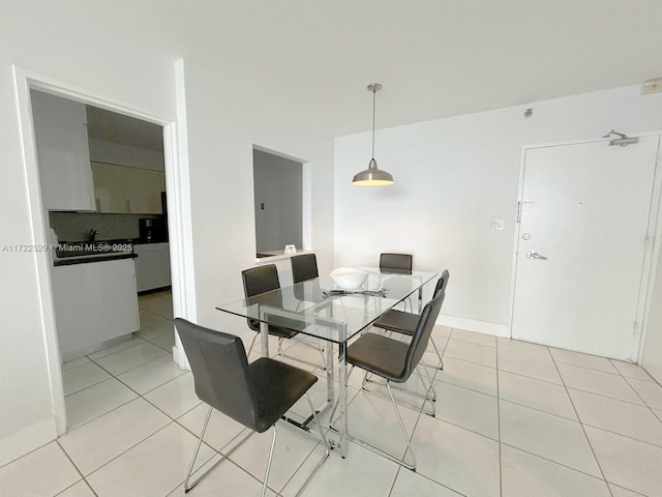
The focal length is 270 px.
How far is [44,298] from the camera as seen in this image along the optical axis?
156 cm

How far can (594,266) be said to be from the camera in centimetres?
262

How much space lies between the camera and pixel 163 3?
158 cm

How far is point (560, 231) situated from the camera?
2729mm

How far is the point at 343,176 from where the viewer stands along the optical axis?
400 cm

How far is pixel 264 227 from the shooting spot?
5457 mm

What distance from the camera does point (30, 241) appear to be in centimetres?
150

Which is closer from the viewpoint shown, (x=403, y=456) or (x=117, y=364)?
(x=403, y=456)

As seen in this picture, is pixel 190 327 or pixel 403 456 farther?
pixel 403 456

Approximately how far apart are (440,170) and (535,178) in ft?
3.13

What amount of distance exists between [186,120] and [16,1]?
94 centimetres

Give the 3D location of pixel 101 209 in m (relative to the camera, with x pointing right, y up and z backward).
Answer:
(-3.51, 0.59, -4.11)

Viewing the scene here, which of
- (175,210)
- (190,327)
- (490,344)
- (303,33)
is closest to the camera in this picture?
(190,327)

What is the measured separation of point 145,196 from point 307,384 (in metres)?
4.75

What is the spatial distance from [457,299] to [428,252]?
2.20 feet

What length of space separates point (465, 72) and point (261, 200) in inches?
162

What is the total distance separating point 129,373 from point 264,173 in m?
4.07

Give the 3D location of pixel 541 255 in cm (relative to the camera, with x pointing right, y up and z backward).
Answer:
(221, -7, -282)

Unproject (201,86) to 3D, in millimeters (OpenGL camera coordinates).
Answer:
(-1091, 1361, -2260)

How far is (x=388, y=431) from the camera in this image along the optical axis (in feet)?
5.54

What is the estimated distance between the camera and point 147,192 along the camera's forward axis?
4668 mm

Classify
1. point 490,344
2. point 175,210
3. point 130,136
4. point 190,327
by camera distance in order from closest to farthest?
point 190,327, point 175,210, point 490,344, point 130,136

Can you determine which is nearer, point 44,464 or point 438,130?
point 44,464
